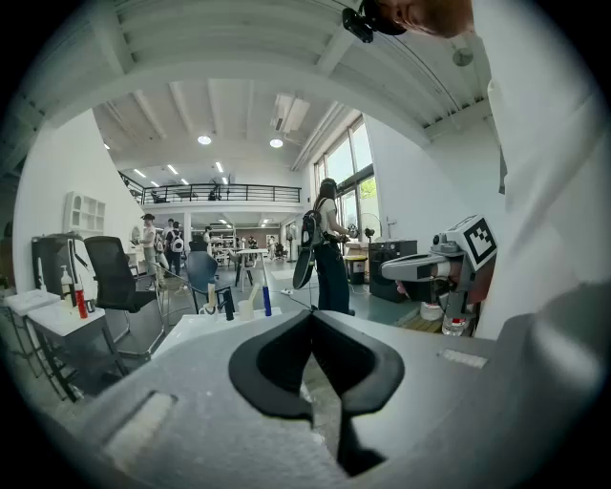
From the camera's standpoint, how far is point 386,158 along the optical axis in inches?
96.12

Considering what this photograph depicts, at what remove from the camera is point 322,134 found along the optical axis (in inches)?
173.30

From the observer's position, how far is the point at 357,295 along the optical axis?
7.163 ft

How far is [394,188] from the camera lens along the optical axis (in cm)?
236.3

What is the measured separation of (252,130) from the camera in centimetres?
490.3

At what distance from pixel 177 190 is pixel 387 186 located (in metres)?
8.130

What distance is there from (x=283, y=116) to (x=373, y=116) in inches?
141.91

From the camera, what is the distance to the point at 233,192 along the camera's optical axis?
595.1 cm

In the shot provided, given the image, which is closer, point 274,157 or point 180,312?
point 180,312

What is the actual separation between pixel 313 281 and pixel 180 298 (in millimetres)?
2657

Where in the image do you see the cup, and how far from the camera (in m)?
(245, 308), 0.708 m

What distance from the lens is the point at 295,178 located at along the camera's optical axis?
6986 millimetres

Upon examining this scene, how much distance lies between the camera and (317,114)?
13.462ft

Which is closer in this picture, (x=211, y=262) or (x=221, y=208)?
(x=211, y=262)

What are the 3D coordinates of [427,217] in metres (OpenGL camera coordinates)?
(1.882, 0.350, -1.842)

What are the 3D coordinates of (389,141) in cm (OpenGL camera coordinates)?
(163.7, 194.6, -229.4)

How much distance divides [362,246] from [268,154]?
610.2cm
